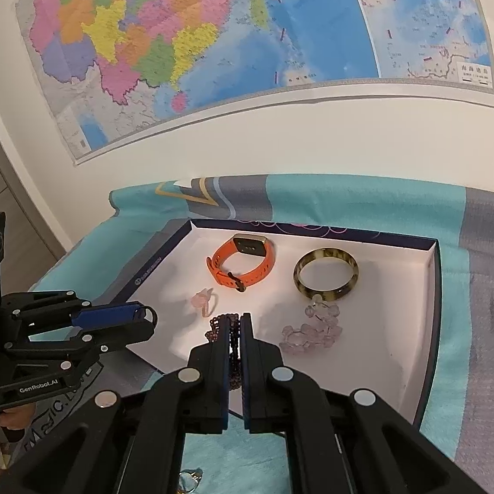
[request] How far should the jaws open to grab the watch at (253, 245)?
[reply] 68 mm.
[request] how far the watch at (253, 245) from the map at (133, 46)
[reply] 367 mm.
